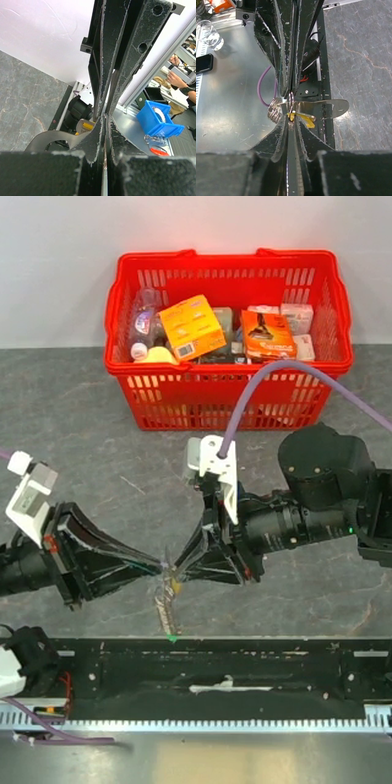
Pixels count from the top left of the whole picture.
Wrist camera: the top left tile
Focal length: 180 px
[request] Distance of the blue bin at pixel (157, 120) from the lens in cm?
[reply] 82.2 centimetres
[request] distance from camera to pixel (88, 103) in cm?
[reply] 58.4 centimetres
[request] Depth estimate for pixel (157, 100), please. Report lengths in cm.
[reply] 112.4 centimetres
[request] From the camera, how far is pixel (46, 74) in cm?
[reply] 84.4 centimetres
[request] So how far is pixel (23, 40) from the blue bin at pixel (157, 120) in cm?
[reply] 72.0 centimetres
[request] How far is pixel (81, 57) from where the picture was taken in cm?
[reply] 83.8 centimetres
